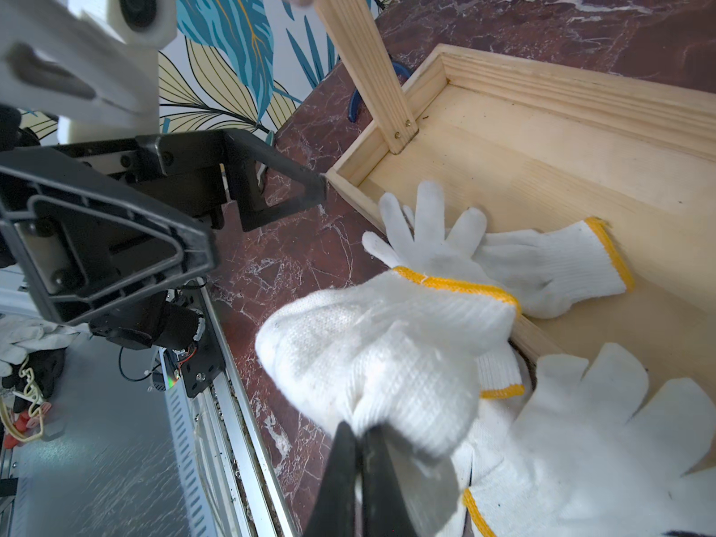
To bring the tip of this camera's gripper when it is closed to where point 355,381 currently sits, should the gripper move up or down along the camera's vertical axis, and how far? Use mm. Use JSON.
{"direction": "up", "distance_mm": 17}

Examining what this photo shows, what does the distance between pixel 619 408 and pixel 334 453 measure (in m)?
0.212

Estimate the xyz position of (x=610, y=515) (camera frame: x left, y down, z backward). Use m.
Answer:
(-0.173, 0.158, -0.210)

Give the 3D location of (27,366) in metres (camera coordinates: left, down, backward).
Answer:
(0.696, 0.192, -0.635)

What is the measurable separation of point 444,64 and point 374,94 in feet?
0.434

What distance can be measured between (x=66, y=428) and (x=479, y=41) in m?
0.954

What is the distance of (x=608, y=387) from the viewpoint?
20.2 cm

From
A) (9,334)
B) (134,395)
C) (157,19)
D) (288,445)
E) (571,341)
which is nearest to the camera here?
(157,19)

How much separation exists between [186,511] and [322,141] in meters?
0.549

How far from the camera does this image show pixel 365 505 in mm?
67

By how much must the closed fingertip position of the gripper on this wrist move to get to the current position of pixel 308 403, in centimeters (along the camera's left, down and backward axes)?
(1.8, -0.4, -1.3)

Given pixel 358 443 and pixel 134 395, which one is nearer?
pixel 358 443

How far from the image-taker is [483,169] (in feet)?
1.199

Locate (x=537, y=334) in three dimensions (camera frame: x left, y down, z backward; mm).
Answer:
(-139, 47, -235)

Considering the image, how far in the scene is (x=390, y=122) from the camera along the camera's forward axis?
406mm

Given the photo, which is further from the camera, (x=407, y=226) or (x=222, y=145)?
(x=407, y=226)

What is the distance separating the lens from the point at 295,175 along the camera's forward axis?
0.196 m

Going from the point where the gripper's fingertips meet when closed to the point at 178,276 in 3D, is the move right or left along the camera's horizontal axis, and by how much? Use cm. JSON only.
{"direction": "left", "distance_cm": 7.1}

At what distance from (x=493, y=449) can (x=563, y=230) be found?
198 millimetres

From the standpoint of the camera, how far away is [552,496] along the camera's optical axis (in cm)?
22.7

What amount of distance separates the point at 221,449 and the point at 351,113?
0.516m

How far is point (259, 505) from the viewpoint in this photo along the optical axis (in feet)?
1.127

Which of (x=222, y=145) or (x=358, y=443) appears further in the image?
(x=222, y=145)

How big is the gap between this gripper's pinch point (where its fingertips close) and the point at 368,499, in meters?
0.029

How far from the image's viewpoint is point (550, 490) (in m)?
0.228

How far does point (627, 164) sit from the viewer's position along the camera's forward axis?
0.961 ft

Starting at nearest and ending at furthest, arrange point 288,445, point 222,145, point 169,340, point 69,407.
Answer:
point 222,145 < point 288,445 < point 169,340 < point 69,407
